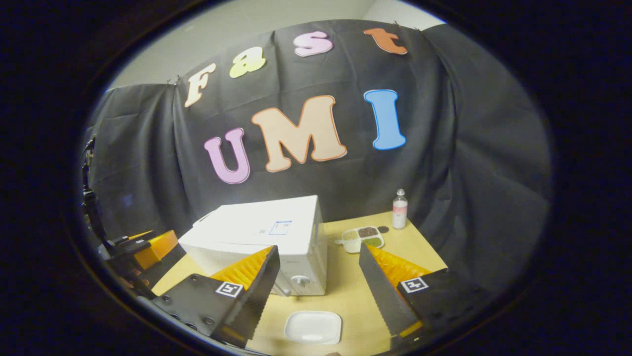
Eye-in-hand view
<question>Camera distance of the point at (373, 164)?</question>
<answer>The estimated depth of the point at (373, 164) from the camera is 27.5 inches.</answer>
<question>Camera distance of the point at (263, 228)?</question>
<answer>The distance between the lens and the point at (263, 228) is 14.6 inches.</answer>
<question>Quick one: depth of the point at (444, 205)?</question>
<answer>The point at (444, 205) lies at roughly 28.0 inches from the camera.</answer>
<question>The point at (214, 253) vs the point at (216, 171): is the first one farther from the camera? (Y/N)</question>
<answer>N</answer>
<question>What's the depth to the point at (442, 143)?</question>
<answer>The point at (442, 143) has a depth from the camera of 25.0 inches.</answer>
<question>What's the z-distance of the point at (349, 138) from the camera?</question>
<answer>The distance from the camera to the point at (349, 138) is 26.2 inches.</answer>
